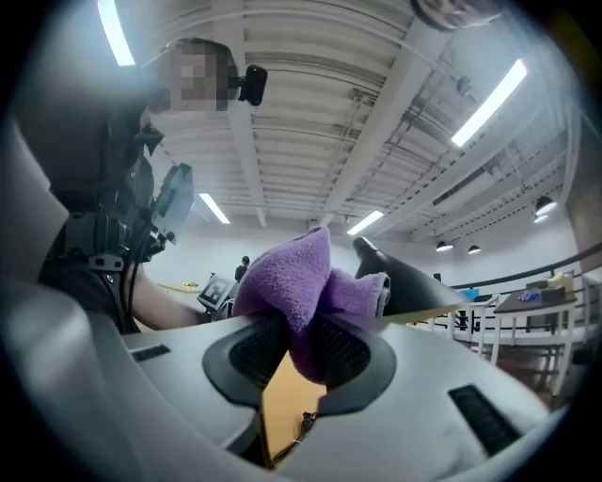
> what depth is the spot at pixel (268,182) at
about 262 centimeters
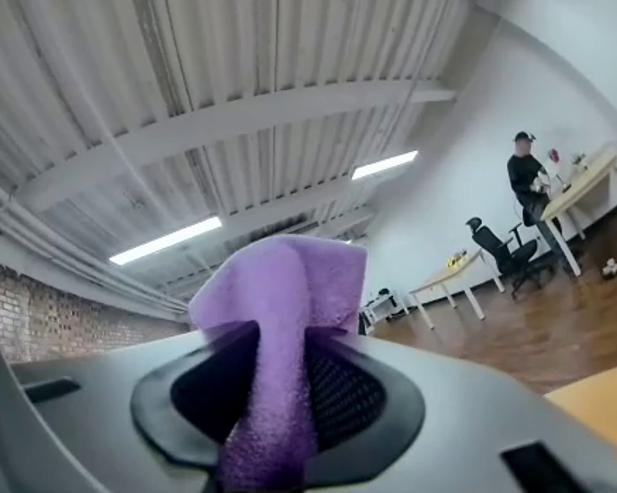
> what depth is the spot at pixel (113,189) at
about 152 centimeters
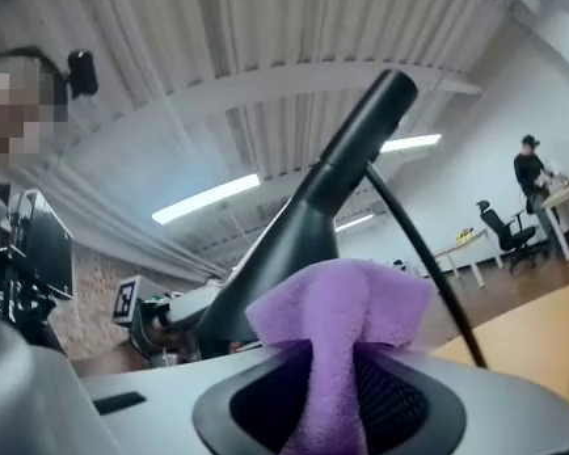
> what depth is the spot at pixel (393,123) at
about 15 centimeters
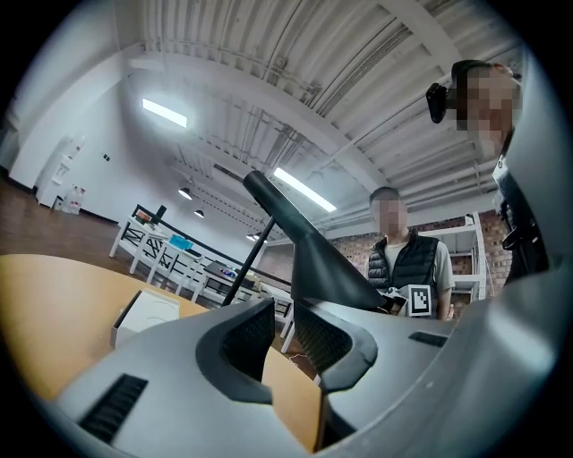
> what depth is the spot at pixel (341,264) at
about 17 centimeters
